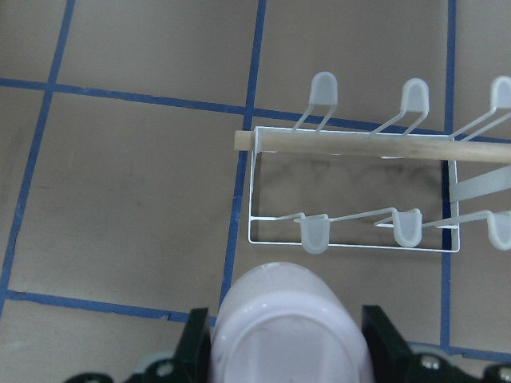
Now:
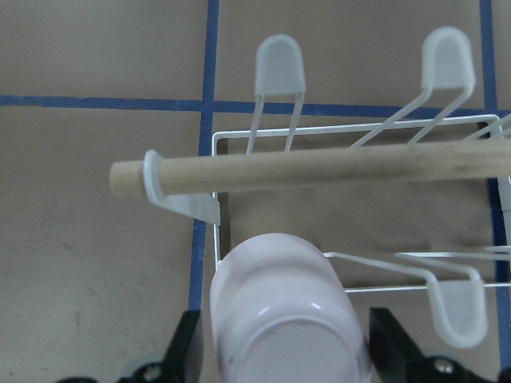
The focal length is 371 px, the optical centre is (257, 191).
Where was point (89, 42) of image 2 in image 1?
[164, 56]
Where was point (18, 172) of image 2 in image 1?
[104, 146]
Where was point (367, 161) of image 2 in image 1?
[368, 144]
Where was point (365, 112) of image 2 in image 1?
[361, 126]
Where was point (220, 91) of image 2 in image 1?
[259, 101]
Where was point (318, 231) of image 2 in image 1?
[322, 206]
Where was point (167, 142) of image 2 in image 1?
[217, 134]
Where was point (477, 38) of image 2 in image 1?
[442, 82]
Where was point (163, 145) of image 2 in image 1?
[215, 137]
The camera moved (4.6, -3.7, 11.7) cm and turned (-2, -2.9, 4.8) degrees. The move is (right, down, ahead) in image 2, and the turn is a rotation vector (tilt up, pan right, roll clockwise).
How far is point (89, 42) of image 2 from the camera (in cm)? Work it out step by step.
Match in image 1: (164, 56)
Lens distortion: small
Without the rotation = (164, 56) rotated by (2, 2.9, -4.8) degrees = (171, 50)
Shift in x = 171 − 89 = 82 px
Pixels from centre = 171 − 257 = -86 px
Depth = (focal length × move right − pixels from centre × move ahead) ÷ shift = (371 × 4.6 − (-86) × 11.7) ÷ 82 = (1706.6 − (-1006.2)) ÷ 82 = 2712.8 ÷ 82 = 33.1 cm
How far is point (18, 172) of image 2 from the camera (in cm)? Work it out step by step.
Match in image 1: (104, 146)
Lens distortion: small
Without the rotation = (104, 146) rotated by (2, 2.9, -4.8) degrees = (121, 146)
Shift in x = 121 − 18 = 103 px
Pixels from centre = 121 − 257 = -136 px
Depth = (focal length × move right − pixels from centre × move ahead) ÷ shift = (371 × 4.6 − (-136) × 11.7) ÷ 103 = (1706.6 − (-1591.2)) ÷ 103 = 3297.8 ÷ 103 = 32.0 cm
